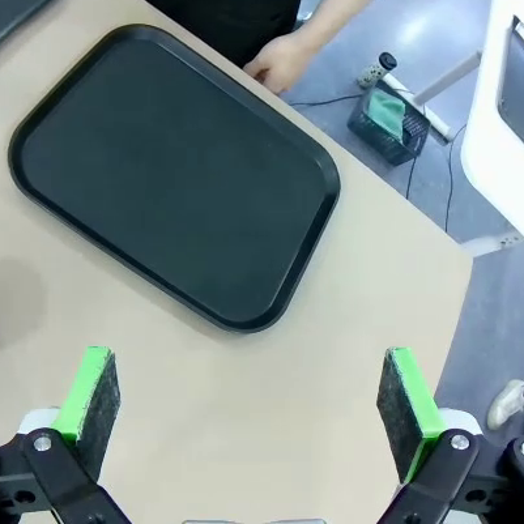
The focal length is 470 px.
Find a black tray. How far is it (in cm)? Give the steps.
Position in the image: (149, 150)
Edges: (57, 86), (306, 263)
Size in pixels = √((306 − 57)² + (263 − 86)²) = 305 px
Real size ≈ 34.7 cm
Depth = focal length × real size ÷ size in pixels = 470 × 34.7 ÷ 305 = 53.5 cm
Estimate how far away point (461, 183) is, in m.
2.044
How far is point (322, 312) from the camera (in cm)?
54.5
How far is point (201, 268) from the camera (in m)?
0.496
